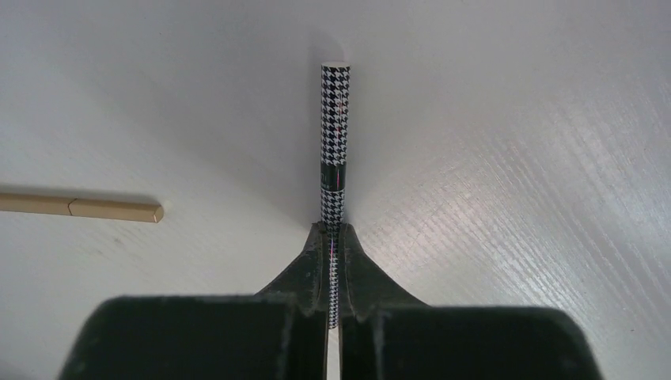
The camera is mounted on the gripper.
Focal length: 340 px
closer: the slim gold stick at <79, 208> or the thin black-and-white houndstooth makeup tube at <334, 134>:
thin black-and-white houndstooth makeup tube
